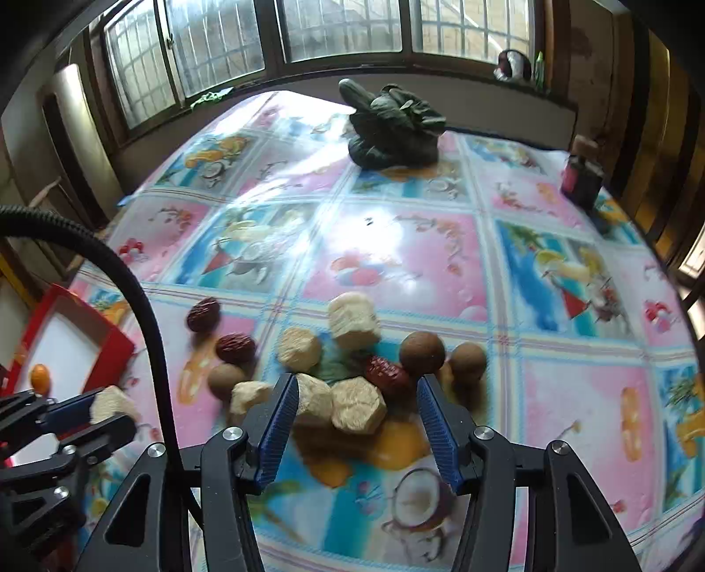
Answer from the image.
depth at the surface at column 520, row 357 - 143 mm
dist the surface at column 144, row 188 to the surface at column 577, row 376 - 541 mm
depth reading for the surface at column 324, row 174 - 303 mm
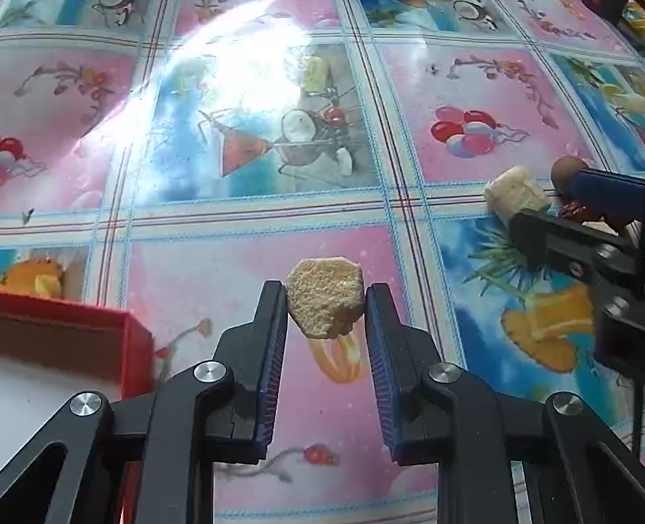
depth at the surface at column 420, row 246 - 192 mm
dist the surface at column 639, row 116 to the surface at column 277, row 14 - 307 mm
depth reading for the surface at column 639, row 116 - 246 mm
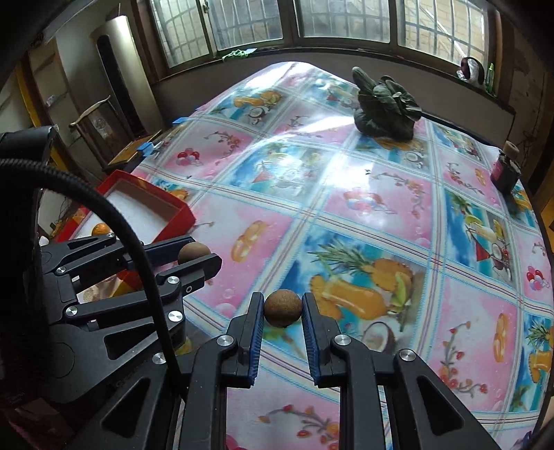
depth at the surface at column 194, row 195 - 280 mm
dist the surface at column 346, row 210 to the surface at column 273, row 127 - 234 mm
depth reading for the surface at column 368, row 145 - 302 mm
